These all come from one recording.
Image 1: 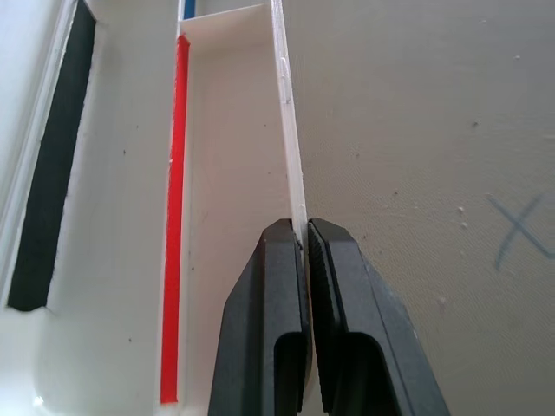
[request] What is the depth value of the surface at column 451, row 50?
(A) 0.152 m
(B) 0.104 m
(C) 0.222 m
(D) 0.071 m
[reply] A
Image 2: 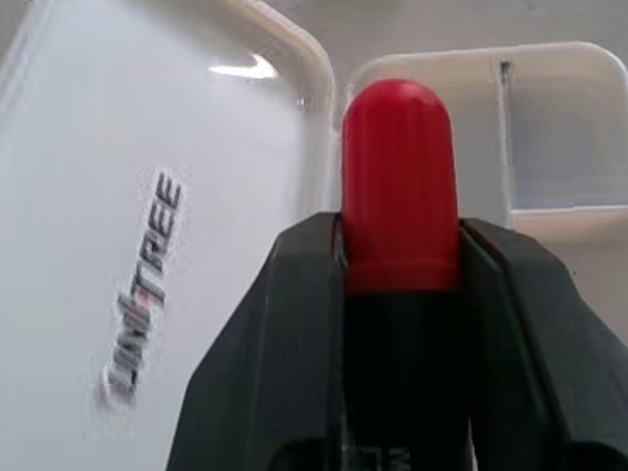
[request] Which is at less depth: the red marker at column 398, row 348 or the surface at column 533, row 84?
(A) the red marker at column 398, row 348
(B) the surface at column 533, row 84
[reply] A
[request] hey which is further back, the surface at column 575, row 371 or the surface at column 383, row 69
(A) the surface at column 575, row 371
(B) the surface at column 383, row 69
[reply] B
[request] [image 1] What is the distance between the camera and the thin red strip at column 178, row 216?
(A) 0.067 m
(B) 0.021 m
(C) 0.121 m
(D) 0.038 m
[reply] C
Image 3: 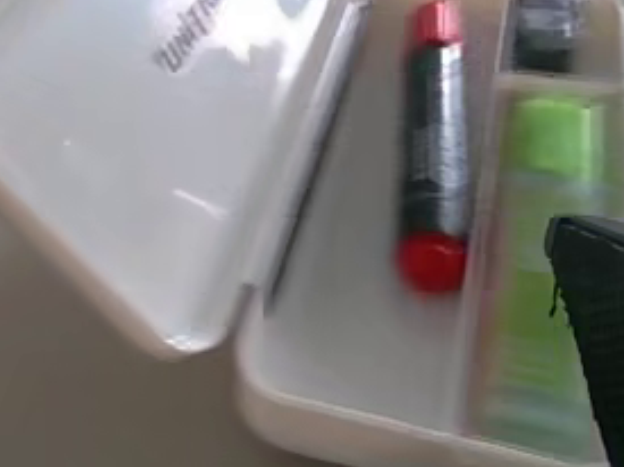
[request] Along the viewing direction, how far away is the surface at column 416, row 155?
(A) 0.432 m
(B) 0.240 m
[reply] B
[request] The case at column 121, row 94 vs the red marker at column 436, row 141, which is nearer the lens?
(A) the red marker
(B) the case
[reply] B
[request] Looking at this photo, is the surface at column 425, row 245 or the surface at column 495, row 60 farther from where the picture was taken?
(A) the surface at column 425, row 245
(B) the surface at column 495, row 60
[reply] B
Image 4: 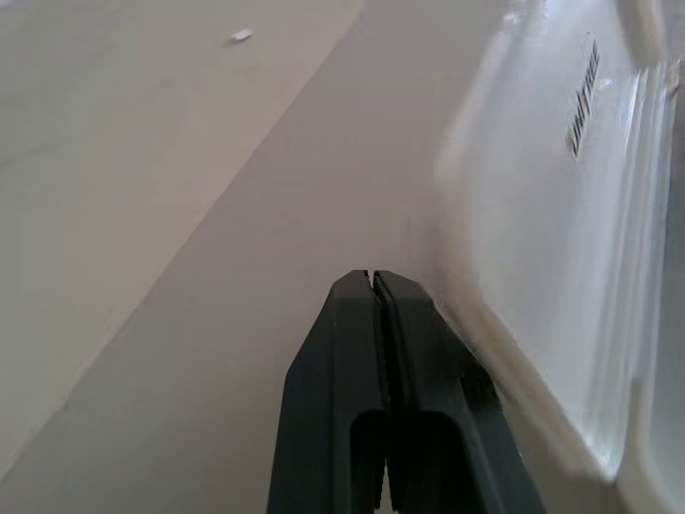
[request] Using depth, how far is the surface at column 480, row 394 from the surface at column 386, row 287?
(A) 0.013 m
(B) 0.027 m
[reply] B
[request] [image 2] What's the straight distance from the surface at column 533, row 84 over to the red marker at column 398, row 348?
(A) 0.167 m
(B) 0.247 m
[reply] A
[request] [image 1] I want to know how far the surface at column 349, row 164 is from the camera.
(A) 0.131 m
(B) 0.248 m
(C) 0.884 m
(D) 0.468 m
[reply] A
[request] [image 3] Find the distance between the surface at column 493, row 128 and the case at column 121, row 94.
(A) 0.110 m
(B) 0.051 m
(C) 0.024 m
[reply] A
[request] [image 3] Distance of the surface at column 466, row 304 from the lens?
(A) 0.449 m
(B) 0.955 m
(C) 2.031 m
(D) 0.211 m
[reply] D
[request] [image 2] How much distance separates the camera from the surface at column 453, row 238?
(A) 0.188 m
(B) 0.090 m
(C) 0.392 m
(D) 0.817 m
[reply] B
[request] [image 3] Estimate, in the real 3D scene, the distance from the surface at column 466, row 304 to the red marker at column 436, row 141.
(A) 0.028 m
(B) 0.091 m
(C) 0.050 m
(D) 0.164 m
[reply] C
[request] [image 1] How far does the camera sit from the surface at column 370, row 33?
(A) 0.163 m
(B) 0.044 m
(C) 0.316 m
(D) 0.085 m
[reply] A
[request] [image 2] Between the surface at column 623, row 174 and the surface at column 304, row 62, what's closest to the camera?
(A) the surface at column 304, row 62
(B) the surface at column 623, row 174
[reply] B
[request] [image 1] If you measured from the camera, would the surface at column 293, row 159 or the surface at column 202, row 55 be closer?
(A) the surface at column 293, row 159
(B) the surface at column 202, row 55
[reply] A
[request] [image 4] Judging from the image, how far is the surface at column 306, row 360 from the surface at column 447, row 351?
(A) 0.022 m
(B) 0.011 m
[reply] A
